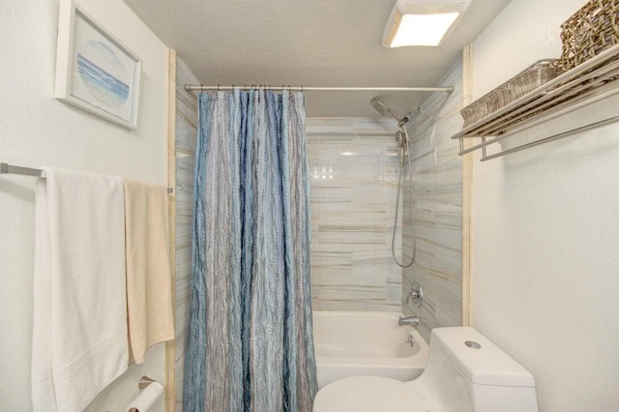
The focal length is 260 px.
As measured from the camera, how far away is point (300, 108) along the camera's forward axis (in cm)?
139

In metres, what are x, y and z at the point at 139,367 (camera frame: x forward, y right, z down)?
(1.08, -0.72, 0.69)

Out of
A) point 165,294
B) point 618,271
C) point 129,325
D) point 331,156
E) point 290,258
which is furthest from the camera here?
point 331,156

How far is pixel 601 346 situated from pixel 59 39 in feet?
5.61

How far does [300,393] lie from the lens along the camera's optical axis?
137 cm

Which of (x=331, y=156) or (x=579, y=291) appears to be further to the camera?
(x=331, y=156)

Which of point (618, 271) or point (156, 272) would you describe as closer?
point (618, 271)

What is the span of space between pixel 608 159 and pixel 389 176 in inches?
67.0

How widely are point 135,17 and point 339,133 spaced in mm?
1644

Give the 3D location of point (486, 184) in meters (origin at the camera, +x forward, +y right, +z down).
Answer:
(1.17, 0.81, -0.10)

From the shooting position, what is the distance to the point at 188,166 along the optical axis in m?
1.52

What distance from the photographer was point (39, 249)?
0.66 m

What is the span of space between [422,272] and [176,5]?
81.4 inches

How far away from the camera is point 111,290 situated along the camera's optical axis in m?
0.82

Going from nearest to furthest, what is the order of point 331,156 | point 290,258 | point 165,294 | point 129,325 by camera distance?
point 129,325 → point 165,294 → point 290,258 → point 331,156

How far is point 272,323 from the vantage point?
132cm

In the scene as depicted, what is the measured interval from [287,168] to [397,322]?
1664 mm

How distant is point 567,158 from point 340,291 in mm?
1897

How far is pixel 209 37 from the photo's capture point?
1.21 metres

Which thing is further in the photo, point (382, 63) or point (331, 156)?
point (331, 156)

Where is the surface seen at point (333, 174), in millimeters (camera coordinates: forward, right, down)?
(2369, 220, -292)

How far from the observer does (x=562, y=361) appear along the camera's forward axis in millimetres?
780

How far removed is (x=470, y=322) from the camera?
49.8 inches
